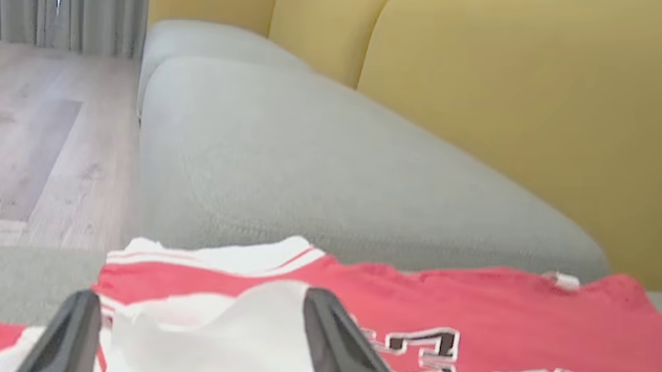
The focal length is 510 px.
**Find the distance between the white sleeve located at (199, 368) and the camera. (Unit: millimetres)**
about 207 millimetres

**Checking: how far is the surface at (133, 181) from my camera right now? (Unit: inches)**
about 54.6 inches

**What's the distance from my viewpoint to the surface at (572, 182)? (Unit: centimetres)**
about 86.6 centimetres

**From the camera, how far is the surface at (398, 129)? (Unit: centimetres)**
about 101.0 centimetres

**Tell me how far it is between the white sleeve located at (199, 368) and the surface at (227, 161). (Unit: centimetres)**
about 45.1 centimetres

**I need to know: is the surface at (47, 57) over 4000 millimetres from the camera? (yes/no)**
no

